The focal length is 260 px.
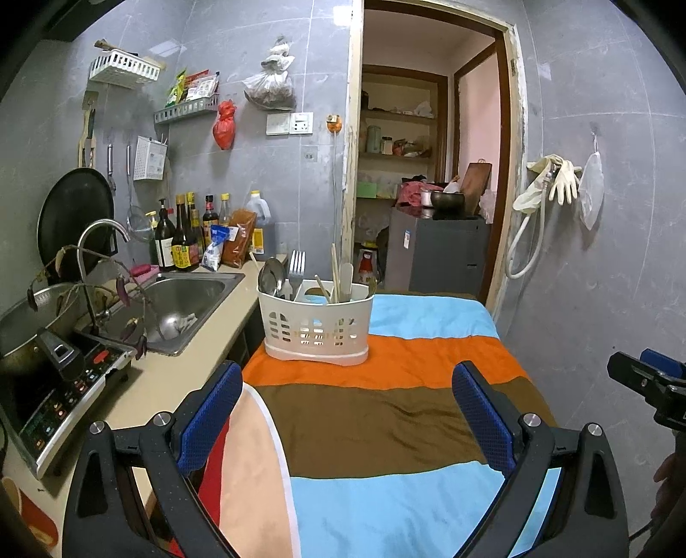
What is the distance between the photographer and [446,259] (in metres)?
1.418

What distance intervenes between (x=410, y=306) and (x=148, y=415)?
58.8cm

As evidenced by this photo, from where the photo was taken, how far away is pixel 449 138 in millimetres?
1843

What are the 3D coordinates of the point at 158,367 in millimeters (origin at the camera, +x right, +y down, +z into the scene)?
(-341, 143, 379)

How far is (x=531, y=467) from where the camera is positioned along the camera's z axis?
4.4 centimetres

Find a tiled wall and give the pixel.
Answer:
(600, 257)

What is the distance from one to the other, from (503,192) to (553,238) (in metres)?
0.317

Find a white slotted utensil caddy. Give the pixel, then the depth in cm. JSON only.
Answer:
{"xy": [316, 320], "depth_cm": 40.4}

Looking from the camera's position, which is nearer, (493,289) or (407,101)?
(493,289)

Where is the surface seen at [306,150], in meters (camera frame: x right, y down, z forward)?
(-0.140, -0.507, 0.863)

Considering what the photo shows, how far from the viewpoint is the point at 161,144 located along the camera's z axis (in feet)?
2.257

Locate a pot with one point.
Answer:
(30, 317)

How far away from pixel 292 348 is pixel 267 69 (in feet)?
3.051

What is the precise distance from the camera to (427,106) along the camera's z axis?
181.3 cm

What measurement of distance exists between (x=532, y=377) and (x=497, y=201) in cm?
82.7

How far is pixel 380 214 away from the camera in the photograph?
2147mm

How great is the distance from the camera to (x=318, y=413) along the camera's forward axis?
1.119ft

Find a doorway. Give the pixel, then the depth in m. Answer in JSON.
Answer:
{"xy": [428, 171], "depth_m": 2.048}

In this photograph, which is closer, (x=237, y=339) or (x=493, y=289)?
(x=237, y=339)

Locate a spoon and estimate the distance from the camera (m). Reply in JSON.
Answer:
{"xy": [269, 277], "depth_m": 0.425}

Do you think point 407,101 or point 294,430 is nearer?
point 294,430

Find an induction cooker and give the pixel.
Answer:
[56, 386]

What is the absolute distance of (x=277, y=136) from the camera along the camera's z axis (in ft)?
2.738
